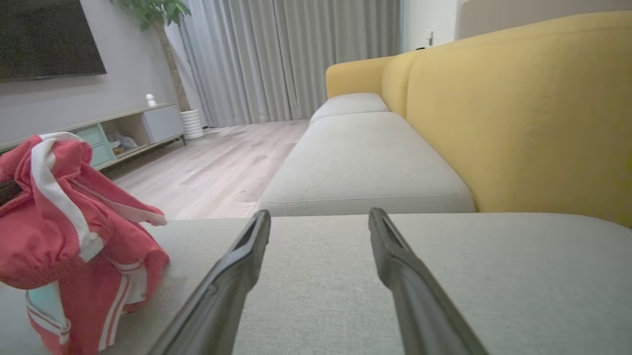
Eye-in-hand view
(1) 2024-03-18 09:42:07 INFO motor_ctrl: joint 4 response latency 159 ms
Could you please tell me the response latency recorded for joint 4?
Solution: 159 ms
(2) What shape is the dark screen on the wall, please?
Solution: Rectangular
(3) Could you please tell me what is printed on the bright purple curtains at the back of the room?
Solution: The curtains are actually grey, and no print is visible on them.
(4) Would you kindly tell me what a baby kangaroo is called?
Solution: A joey
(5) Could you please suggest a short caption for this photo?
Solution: A robot gripper over a living room sofa
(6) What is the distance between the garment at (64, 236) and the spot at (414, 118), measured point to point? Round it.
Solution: About 1.38 meters, straight-line.
